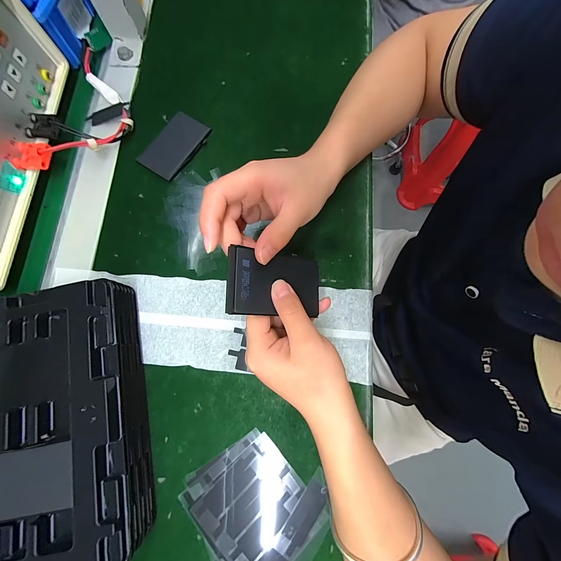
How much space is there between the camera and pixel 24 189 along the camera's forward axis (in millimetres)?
281

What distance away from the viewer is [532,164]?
7.50 inches

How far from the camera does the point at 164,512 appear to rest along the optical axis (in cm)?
23.2

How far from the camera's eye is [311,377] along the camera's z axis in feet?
0.590

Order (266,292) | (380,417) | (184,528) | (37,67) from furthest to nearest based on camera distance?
(380,417)
(37,67)
(184,528)
(266,292)

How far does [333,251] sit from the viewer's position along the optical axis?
284 mm

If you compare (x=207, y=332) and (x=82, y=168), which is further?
(x=82, y=168)

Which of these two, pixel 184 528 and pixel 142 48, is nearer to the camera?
pixel 184 528

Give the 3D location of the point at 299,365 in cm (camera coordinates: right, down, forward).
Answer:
(1.3, 5.8, 18.0)

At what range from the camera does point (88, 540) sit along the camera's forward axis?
0.188 meters

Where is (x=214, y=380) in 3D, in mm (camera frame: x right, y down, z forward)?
(-65, 98, 258)

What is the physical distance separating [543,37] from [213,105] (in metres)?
0.308

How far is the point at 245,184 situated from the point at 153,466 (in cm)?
26.4

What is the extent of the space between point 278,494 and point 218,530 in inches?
2.32

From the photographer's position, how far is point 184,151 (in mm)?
308

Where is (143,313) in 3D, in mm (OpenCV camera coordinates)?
(-142, 35, 273)

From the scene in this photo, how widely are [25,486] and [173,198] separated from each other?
0.919ft

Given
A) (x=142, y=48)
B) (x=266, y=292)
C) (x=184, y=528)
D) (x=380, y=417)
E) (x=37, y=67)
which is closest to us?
(x=266, y=292)

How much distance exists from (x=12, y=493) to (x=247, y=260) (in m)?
0.256

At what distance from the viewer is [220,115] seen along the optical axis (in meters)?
0.325

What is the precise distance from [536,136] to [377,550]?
311 millimetres

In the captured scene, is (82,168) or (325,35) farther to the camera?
(325,35)

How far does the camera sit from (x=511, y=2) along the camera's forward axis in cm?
20.9
